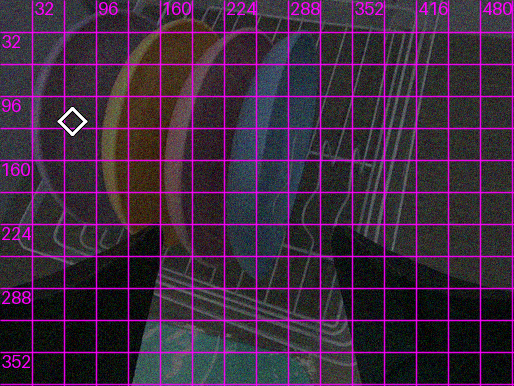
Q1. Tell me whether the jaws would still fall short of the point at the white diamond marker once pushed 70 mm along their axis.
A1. yes

